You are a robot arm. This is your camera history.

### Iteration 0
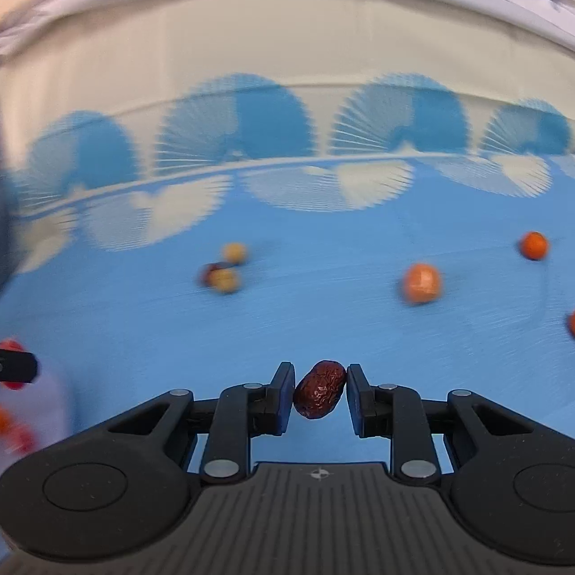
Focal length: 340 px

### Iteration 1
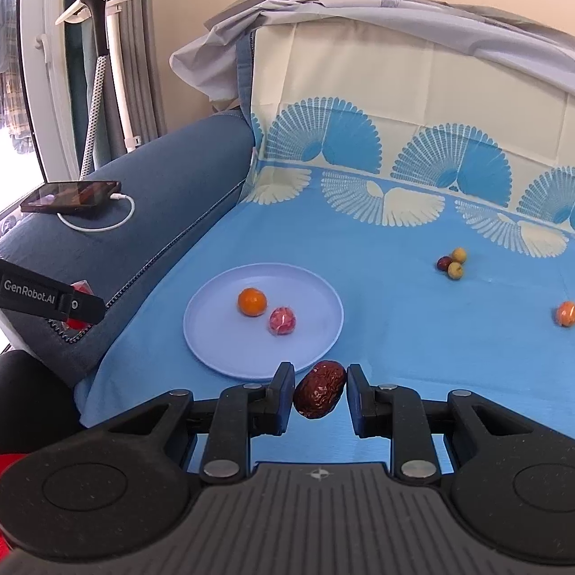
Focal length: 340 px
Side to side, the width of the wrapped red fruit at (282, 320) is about 3.4 cm.
